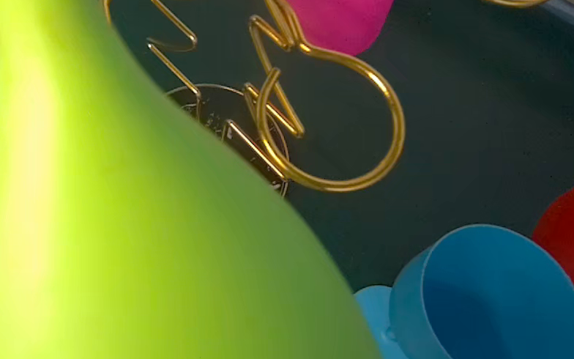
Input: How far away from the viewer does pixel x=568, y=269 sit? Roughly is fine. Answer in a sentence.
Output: The scene depth at pixel x=568, y=269 is 38 cm.
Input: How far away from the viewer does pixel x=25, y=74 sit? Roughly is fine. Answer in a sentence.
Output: The scene depth at pixel x=25, y=74 is 6 cm.
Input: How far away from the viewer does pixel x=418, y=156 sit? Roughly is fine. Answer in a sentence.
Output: The scene depth at pixel x=418, y=156 is 54 cm.
